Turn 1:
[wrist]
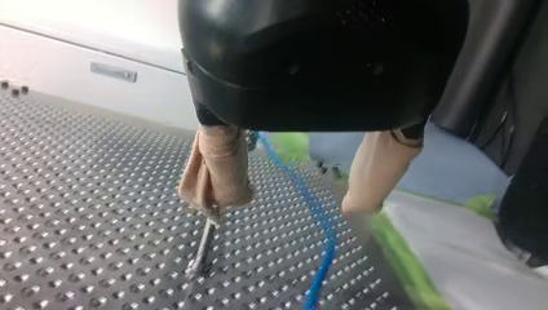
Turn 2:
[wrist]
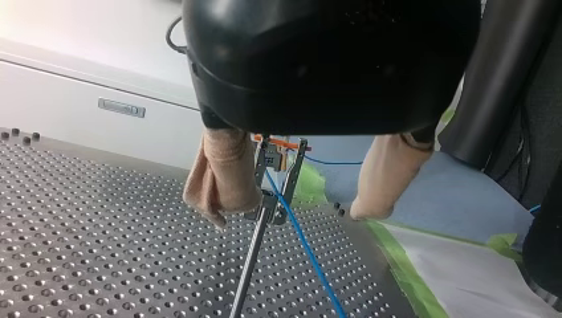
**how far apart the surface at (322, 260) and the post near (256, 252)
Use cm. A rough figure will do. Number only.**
22

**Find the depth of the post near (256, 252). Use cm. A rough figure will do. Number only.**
29

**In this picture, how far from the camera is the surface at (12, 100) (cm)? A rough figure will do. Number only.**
101

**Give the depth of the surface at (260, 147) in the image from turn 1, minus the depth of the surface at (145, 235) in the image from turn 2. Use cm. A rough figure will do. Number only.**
26

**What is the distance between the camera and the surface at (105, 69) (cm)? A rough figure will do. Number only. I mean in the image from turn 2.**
114

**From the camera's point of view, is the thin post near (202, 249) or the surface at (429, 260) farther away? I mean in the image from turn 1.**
surface at (429, 260)

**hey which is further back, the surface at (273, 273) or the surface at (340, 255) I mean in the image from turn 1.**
surface at (340, 255)

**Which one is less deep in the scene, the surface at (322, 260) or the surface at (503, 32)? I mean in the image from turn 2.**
surface at (322, 260)

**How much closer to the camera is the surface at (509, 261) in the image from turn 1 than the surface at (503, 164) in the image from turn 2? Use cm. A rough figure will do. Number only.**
57

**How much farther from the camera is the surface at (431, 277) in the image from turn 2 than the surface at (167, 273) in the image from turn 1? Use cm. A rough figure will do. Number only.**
25

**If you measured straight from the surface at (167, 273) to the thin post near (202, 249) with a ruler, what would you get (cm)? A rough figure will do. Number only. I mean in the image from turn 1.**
3

